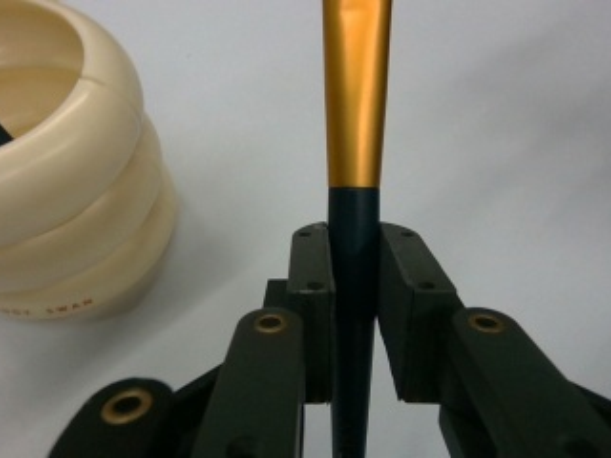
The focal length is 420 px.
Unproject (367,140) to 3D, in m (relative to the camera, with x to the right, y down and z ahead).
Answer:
(0.013, -0.018, 0.085)

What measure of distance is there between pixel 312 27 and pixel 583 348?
0.275m

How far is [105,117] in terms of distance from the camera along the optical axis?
134mm

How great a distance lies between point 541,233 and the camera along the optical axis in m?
0.235

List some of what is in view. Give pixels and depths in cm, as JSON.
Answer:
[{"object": "cream ringed pot", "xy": [39, 201], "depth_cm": 12.5}, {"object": "makeup brush", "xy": [356, 105], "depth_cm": 8.4}]

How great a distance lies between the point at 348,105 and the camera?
8.4cm

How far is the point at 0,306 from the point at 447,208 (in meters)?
0.221

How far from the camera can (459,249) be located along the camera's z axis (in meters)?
0.226

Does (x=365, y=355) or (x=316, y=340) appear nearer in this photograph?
(x=316, y=340)

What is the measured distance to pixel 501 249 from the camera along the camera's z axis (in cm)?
22.8

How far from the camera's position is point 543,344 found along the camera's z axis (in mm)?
202

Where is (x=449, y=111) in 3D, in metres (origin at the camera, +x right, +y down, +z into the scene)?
(0.099, -0.080, 0.279)

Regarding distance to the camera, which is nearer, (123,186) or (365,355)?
(365,355)

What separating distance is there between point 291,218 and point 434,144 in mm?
109

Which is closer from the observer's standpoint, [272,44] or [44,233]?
[44,233]

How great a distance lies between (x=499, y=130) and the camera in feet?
0.898

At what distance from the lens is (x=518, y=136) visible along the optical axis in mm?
272

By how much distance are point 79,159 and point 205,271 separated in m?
0.093
